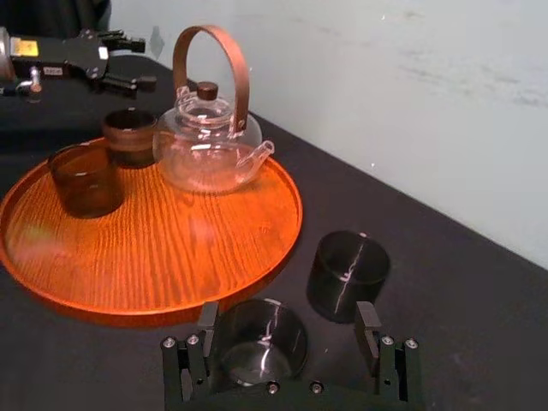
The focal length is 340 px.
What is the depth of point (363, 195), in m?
0.472
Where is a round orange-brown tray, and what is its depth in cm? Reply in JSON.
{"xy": [139, 265], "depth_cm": 32.6}
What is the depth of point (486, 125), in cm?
38.8
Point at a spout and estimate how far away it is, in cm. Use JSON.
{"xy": [248, 166], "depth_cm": 40.4}
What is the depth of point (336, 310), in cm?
29.6
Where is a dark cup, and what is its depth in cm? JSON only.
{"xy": [351, 267], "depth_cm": 34.1}
